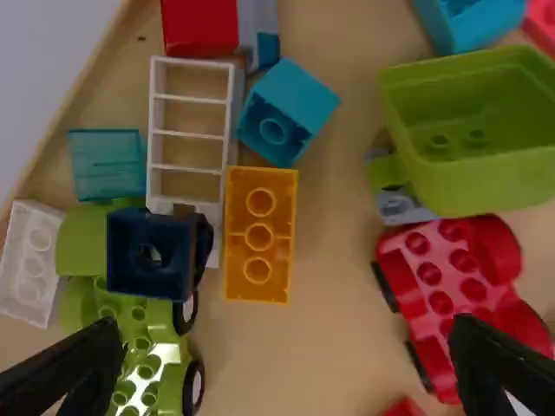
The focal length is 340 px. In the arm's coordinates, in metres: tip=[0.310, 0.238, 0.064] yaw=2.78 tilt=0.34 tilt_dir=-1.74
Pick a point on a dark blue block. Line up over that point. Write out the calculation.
Dark blue block: at (147, 282)
Spot straight below the gripper: (295, 268)
Error right in the picture ~ -0.060 m
Error up in the picture ~ 0.000 m
Picture right, in the arm's axes = (cos(yaw), sin(yaw)) = (cos(2.78), sin(2.78)) = (-0.935, 0.354)
Picture up, in the arm's axes = (-sin(yaw), cos(yaw)) = (-0.354, -0.935)
Move = error right * picture right + error up * picture up = -0.060 * (-0.935, 0.354) + 0.000 * (-0.354, -0.935) = (0.056, -0.021) m
New position = tip + move = (0.310, 0.238) + (0.056, -0.021) = (0.366, 0.217) m
Length of the move = sqrt(0.056**2 + (-0.021)**2) = 0.060 m
Already lined up (within 0.02 m)? 0.060 >= 0.02, so no
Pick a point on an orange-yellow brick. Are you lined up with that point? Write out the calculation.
Orange-yellow brick: at (259, 276)
Spot straight below the gripper: (295, 268)
Error right in the picture ~ -0.018 m
Error up in the picture ~ -0.004 m
Picture right, in the arm's axes = (cos(yaw), sin(yaw)) = (cos(2.78), sin(2.78)) = (-0.935, 0.354)
Picture up, in the arm's axes = (-sin(yaw), cos(yaw)) = (-0.354, -0.935)
Move = error right * picture right + error up * picture up = -0.018 * (-0.935, 0.354) + (-0.004) * (-0.354, -0.935) = (0.018, -0.003) m
New position = tip + move = (0.310, 0.238) + (0.018, -0.003) = (0.328, 0.235) m
Length of the move = sqrt(0.018**2 + (-0.003)**2) = 0.018 m
Lined up (within 0.02 m)? 0.018 < 0.02, so yes
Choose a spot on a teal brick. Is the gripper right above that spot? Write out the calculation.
Teal brick: at (298, 95)
Spot straight below the gripper: (295, 268)
Error right in the picture ~ 0.002 m
Error up in the picture ~ 0.078 m
Picture right, in the arm's axes = (cos(yaw), sin(yaw)) = (cos(2.78), sin(2.78)) = (-0.935, 0.354)
Picture up, in the arm's axes = (-sin(yaw), cos(yaw)) = (-0.354, -0.935)
Move = error right * picture right + error up * picture up = 0.002 * (-0.935, 0.354) + 0.078 * (-0.354, -0.935) = (-0.029, -0.072) m
New position = tip + move = (0.310, 0.238) + (-0.029, -0.072) = (0.281, 0.166) m
Length of the move = sqrt((-0.029)**2 + (-0.072)**2) = 0.078 m
Lined up (within 0.02 m)? 0.078 >= 0.02, so no
